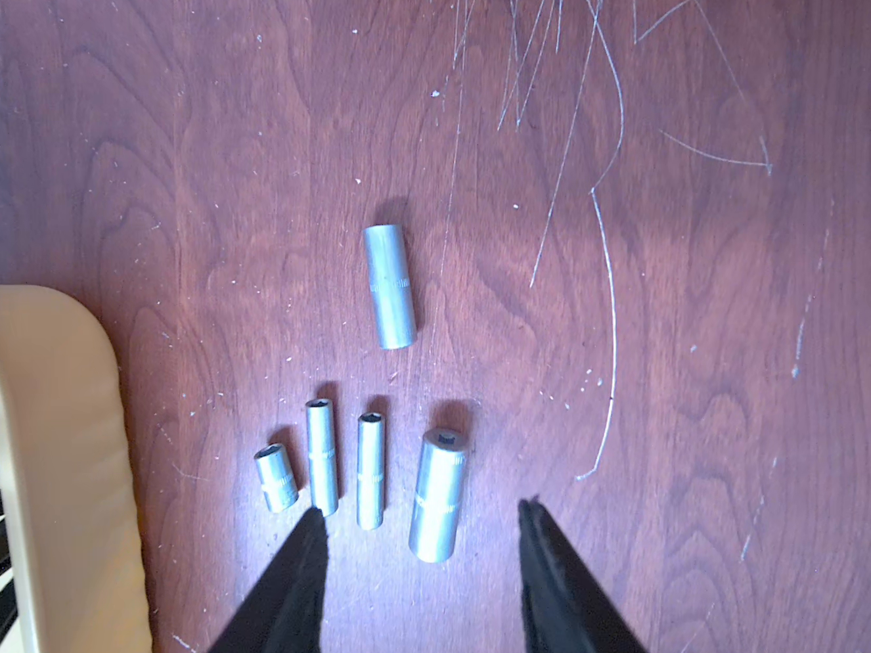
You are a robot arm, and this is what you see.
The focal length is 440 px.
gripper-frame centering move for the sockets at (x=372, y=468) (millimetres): left 27; down 64
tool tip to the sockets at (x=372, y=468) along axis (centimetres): 7.4
